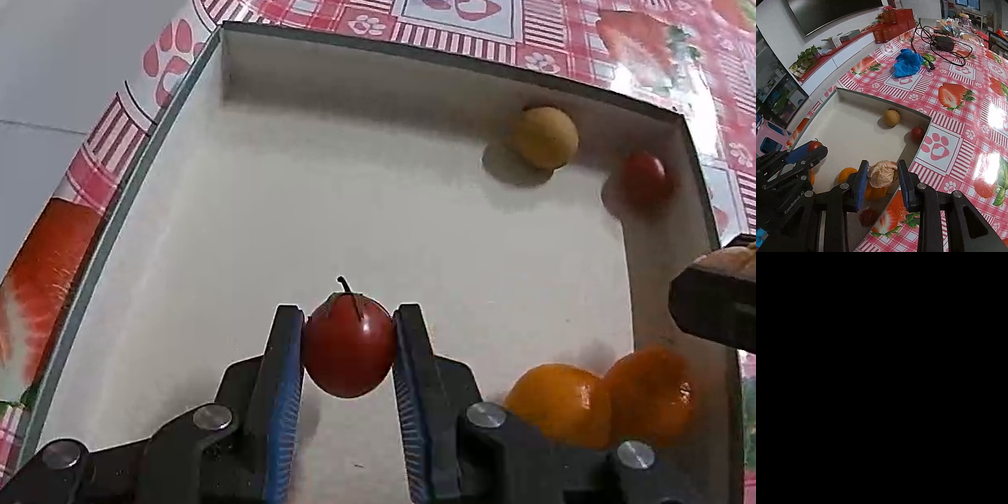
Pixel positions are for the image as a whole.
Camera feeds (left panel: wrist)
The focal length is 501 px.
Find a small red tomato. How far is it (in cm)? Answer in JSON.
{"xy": [350, 347], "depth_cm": 10.7}
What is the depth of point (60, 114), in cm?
98.1
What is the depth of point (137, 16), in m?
1.179
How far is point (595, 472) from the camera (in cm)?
6.6
